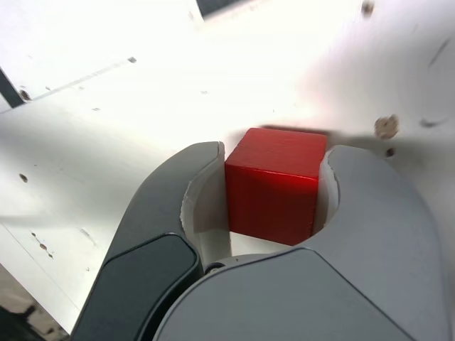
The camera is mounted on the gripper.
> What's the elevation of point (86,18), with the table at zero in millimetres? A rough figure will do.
approx. 0 mm
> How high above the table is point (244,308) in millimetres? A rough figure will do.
approx. 118 mm
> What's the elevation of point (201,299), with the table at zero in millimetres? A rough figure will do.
approx. 118 mm
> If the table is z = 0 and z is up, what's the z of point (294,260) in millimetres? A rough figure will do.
approx. 105 mm
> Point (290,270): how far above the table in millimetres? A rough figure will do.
approx. 107 mm
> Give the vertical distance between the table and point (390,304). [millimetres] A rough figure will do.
approx. 110 mm
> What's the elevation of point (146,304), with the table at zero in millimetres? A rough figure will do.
approx. 121 mm
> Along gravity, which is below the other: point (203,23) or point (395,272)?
point (203,23)
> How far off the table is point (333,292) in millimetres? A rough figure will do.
approx. 110 mm
